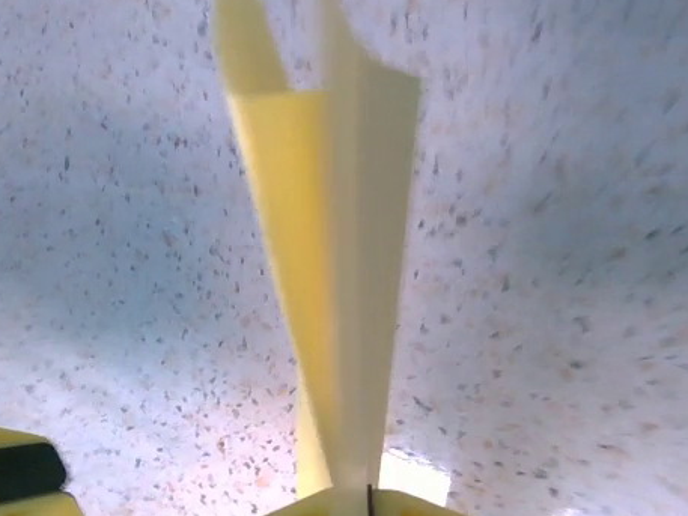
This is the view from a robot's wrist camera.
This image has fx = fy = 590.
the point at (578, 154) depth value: 143 mm
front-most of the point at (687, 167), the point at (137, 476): the point at (687, 167)
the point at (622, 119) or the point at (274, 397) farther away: the point at (274, 397)
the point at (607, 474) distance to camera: 142 mm
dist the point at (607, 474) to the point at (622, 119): 86 mm
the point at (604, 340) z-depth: 141 mm
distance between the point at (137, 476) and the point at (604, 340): 185 mm
